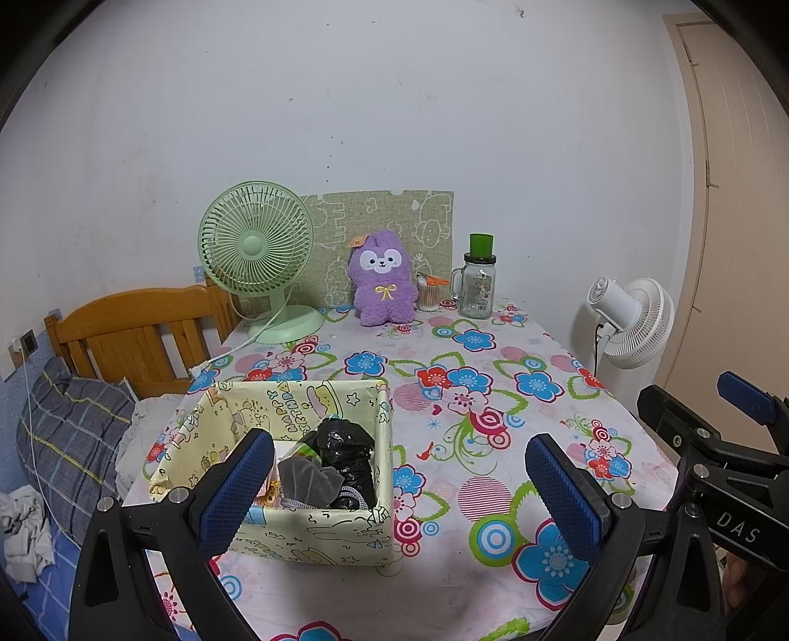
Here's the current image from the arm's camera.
the depth move for the grey cloth at pixel (308, 483) to reach the green fan at pixel (256, 230), relative to the camera, is farther
Going from the green fan at pixel (256, 230) to the yellow box at pixel (289, 408) in camera left/right, up/down and forward/back terms: 12.3 centimetres to the right, 26.0 centimetres down and 14.3 centimetres back.
Seen from the camera, the offset of the green fan at pixel (256, 230) from the purple plush at pixel (379, 266) is 20.0 centimetres to the left, 2.4 centimetres up and 18.7 centimetres back.
The vertical direction in the picture that takes the grey cloth at pixel (308, 483) to the purple plush at pixel (379, 266) is up.
